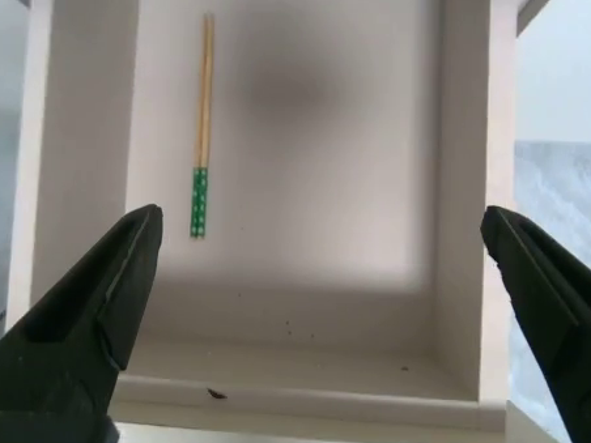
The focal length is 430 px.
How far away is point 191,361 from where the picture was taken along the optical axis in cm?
36.0

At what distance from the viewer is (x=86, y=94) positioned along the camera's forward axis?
381mm

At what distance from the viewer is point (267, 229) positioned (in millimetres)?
457

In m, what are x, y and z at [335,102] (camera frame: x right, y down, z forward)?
(0.042, -0.127, 0.455)

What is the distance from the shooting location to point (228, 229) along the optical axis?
0.460 m

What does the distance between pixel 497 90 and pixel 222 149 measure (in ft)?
0.894

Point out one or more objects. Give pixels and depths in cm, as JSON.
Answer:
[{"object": "chopsticks", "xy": [200, 136], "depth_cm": 46.5}]

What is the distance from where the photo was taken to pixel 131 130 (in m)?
0.463

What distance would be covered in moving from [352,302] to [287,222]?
108mm

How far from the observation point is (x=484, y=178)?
12.58 inches

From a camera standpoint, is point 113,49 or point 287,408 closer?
point 287,408

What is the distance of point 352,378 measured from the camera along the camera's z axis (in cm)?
32.9

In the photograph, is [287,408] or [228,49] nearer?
[287,408]

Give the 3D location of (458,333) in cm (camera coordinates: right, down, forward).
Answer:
(13.1, 9.0, 34.2)

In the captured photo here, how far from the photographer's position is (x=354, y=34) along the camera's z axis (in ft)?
1.483

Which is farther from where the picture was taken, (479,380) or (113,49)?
(113,49)

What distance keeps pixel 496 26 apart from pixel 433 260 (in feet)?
0.720
